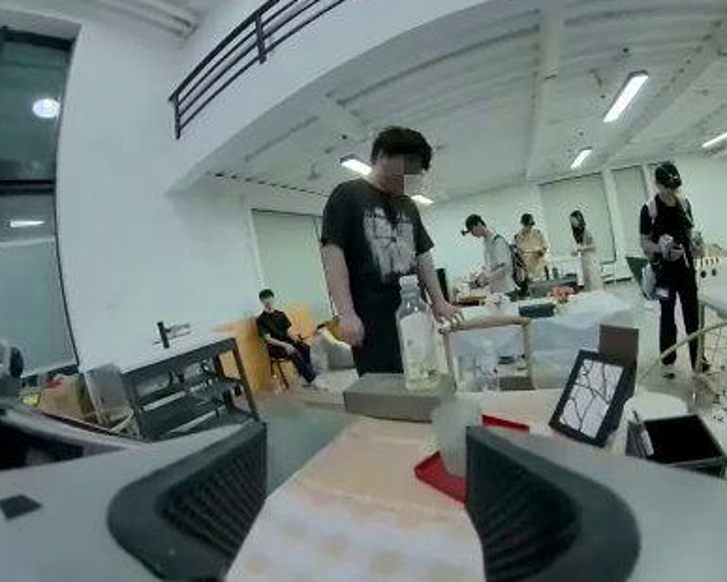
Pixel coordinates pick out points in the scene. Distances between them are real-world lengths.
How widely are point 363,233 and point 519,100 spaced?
3014 mm

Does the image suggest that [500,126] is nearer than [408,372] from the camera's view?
No

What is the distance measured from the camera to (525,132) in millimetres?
3356

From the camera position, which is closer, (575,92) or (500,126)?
(575,92)

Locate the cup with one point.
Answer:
(455, 436)

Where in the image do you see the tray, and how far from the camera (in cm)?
[442, 474], 38.9 cm

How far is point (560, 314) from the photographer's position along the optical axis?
1.674m

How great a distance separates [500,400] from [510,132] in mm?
4083

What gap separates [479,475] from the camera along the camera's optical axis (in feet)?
0.247

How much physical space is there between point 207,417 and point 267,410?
0.596 metres

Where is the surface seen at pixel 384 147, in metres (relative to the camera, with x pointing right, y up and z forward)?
(0.080, 0.551, 1.013)

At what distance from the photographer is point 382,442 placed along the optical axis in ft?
1.713

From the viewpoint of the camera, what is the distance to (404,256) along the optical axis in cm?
109.3

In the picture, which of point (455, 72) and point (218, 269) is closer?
point (455, 72)

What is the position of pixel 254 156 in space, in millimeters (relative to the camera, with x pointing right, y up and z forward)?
(-1263, 1553, 2974)

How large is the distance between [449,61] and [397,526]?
280.8cm

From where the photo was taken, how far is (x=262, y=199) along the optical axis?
3.867m

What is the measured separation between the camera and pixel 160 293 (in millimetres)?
2571

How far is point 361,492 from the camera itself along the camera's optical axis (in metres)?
0.387
